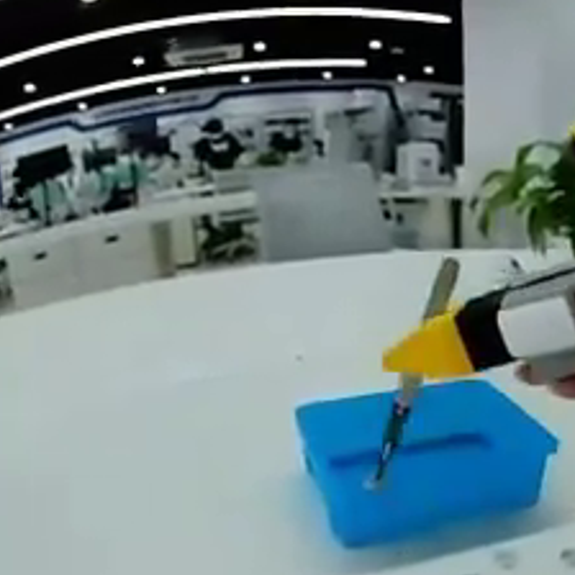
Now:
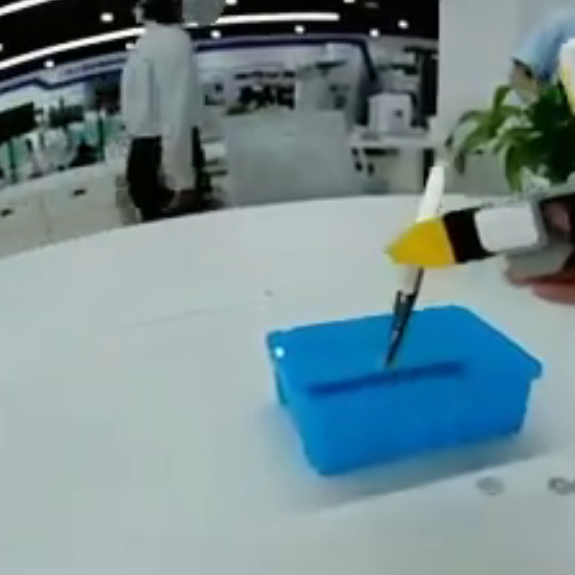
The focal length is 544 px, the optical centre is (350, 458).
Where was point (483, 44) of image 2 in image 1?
[507, 90]
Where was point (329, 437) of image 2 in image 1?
[353, 509]
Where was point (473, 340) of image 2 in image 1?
[493, 412]
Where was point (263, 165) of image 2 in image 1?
[293, 215]
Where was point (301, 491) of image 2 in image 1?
[324, 561]
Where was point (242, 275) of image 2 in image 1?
[271, 336]
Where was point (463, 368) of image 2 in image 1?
[482, 440]
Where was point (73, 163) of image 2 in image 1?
[106, 206]
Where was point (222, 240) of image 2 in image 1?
[251, 297]
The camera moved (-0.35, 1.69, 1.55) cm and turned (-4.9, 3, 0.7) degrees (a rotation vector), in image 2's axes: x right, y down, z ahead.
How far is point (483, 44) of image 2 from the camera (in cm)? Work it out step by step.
In image 1: (507, 90)
Lens distortion: too large to triangulate
Depth by eye ≈ 233.0 cm
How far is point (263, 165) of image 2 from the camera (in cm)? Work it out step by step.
In image 1: (293, 215)
Lens distortion: too large to triangulate
Depth by eye ≈ 150.3 cm
